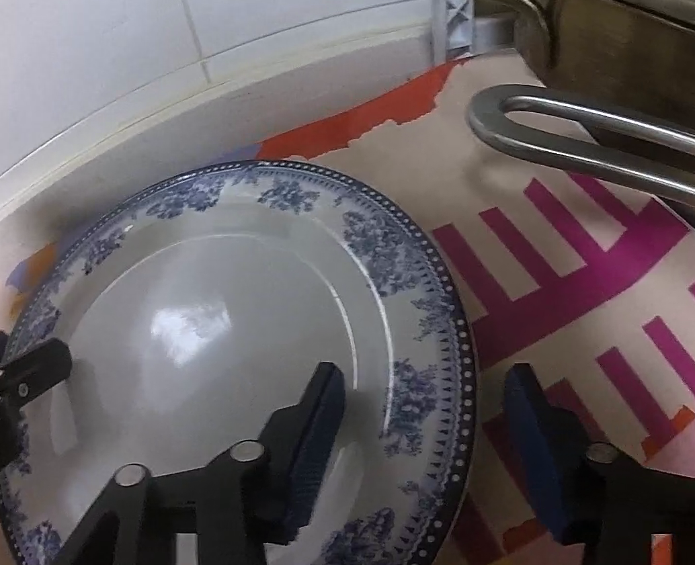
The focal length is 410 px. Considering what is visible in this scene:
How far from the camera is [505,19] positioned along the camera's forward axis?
179 millimetres

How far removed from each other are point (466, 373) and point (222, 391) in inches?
3.23

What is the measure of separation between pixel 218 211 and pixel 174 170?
0.174 feet

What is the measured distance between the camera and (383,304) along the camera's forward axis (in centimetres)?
13.5

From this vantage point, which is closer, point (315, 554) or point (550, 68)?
point (315, 554)

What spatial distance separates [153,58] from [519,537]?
257 millimetres

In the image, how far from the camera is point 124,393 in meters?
0.144

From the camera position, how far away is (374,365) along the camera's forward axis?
12.4 centimetres

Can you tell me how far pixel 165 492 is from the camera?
0.247 feet

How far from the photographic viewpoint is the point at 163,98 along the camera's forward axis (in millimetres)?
196

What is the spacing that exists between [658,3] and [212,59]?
0.674 feet

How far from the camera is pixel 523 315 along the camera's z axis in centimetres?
13.4

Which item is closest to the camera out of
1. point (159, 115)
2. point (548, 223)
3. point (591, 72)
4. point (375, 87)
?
point (591, 72)

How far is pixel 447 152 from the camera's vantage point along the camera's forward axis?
0.616 feet

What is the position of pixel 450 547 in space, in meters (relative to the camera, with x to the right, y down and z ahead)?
(0.025, 0.075, 0.096)

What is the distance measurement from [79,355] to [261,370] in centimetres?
9.6

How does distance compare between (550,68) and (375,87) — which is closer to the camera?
(550,68)

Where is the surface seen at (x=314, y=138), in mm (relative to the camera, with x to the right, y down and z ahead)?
(-19, -75, 210)

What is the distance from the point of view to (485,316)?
13.7 centimetres

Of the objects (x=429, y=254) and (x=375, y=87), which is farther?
(x=375, y=87)

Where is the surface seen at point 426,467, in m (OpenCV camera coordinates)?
(0.019, 0.048, 0.098)

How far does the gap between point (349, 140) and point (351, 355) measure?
122mm

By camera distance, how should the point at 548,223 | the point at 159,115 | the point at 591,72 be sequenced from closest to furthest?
the point at 591,72 < the point at 548,223 < the point at 159,115
